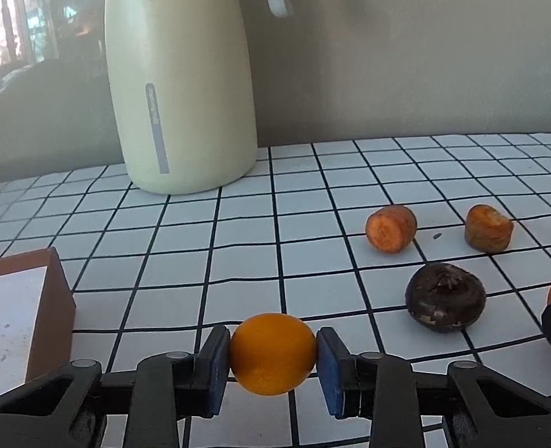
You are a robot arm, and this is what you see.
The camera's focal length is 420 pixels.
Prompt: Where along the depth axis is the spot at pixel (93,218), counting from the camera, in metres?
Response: The depth is 0.354 metres.

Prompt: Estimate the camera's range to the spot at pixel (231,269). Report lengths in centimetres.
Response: 27.4 centimetres or so.

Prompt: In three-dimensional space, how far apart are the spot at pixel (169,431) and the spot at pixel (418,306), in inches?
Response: Best guess: 6.5 inches.

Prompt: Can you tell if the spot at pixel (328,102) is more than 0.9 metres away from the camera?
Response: No

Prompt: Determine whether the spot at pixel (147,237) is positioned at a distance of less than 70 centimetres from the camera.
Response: Yes

